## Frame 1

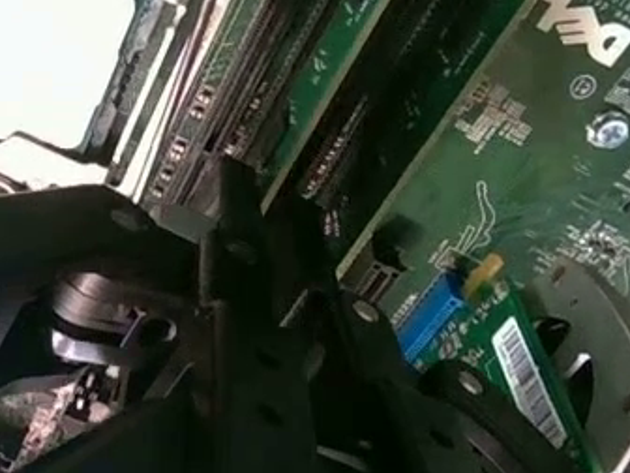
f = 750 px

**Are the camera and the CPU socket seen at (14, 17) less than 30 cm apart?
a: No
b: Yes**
b

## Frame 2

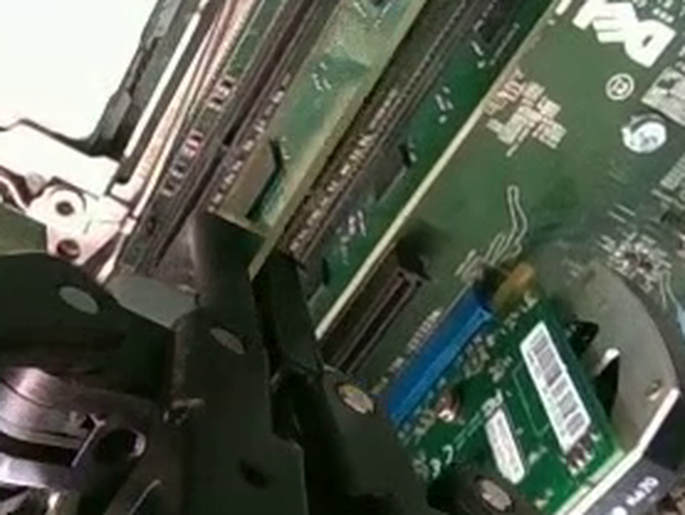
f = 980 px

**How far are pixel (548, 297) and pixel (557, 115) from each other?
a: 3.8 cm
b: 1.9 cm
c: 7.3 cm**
a

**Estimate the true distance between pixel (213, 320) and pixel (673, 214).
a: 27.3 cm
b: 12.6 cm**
b

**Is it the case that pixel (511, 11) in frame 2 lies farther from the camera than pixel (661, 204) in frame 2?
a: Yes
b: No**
b

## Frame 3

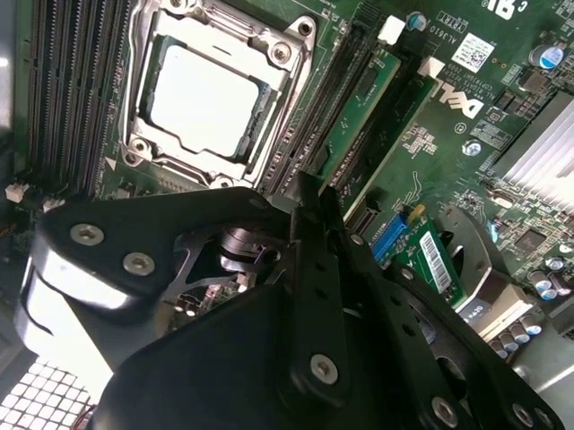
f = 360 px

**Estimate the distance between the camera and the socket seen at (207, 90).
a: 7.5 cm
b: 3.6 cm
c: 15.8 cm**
c

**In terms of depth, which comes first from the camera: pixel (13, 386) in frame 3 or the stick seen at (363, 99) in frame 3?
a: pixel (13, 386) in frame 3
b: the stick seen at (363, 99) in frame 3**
b

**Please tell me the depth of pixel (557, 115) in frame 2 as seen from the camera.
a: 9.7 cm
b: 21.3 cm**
b

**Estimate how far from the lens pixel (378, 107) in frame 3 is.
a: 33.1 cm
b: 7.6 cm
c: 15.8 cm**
c

